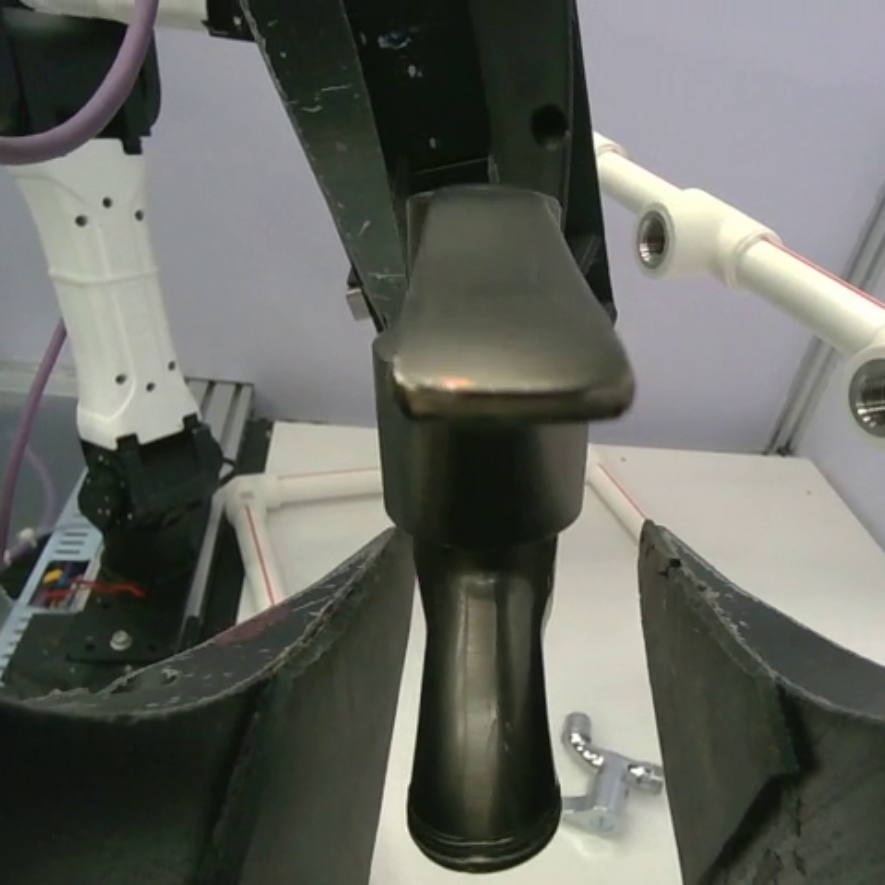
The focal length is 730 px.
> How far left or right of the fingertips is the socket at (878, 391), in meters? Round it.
Right 0.12 m.
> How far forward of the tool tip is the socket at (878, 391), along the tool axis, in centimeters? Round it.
10 cm.
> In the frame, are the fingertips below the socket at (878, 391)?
Yes.
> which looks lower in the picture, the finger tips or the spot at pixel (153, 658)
The spot at pixel (153, 658).
